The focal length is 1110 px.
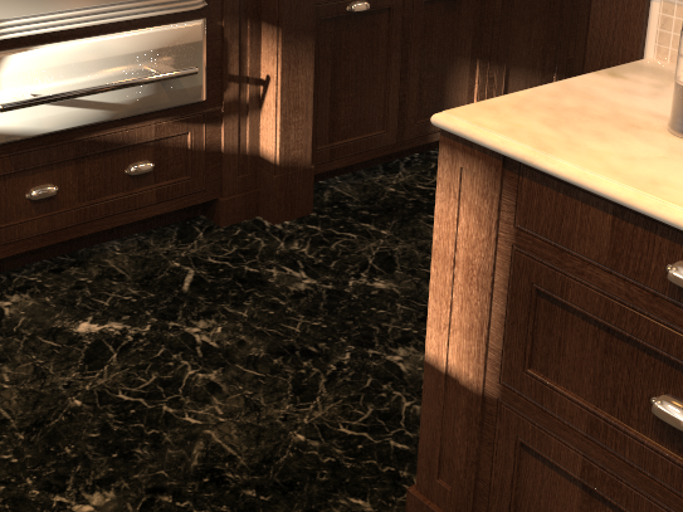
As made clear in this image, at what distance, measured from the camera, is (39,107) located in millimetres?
3010

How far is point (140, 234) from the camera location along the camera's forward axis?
3534mm

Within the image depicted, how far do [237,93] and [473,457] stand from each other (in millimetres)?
1647

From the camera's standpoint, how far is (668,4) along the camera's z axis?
2257mm

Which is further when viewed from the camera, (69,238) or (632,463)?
(69,238)

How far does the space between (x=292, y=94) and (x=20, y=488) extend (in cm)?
152

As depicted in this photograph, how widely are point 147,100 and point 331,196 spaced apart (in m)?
0.86

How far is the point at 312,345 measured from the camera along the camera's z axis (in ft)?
9.84

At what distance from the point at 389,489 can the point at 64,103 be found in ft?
4.53

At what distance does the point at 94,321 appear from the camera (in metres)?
3.06

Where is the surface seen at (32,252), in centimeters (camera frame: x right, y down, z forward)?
(-92, -1, 332)

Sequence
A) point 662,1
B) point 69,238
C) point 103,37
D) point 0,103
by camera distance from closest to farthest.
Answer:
point 662,1
point 0,103
point 103,37
point 69,238

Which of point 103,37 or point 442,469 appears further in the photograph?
point 103,37

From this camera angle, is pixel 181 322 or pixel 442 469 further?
pixel 181 322

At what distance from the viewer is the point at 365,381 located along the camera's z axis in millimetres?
2858

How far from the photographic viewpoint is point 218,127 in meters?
3.46

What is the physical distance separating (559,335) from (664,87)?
0.57 meters

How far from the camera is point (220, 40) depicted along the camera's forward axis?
11.0 feet

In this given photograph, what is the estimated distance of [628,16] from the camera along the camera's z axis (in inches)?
92.0

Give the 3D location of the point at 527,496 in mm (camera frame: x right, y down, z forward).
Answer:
(337, 428, 2113)

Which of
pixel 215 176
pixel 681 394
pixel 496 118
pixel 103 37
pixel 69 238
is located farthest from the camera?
pixel 215 176

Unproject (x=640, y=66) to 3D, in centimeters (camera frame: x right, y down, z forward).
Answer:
(62, -39, 227)

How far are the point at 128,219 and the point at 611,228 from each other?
194 cm
